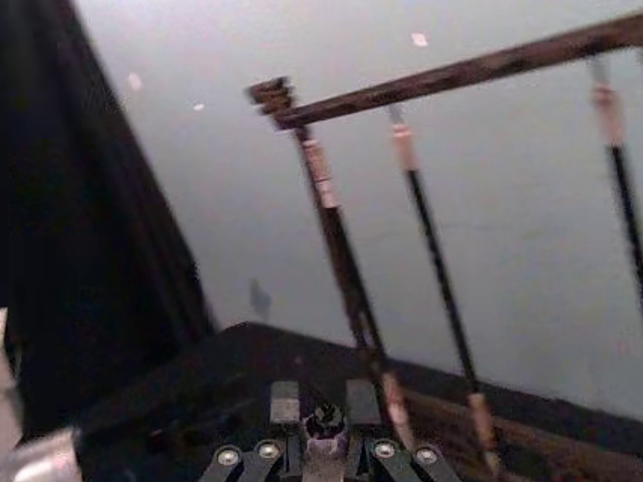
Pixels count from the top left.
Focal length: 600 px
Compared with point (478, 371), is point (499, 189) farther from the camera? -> No
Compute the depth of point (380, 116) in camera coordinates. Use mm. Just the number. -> 599
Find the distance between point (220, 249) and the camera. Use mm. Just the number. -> 1010
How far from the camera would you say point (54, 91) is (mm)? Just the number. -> 1015
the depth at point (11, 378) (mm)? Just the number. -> 390
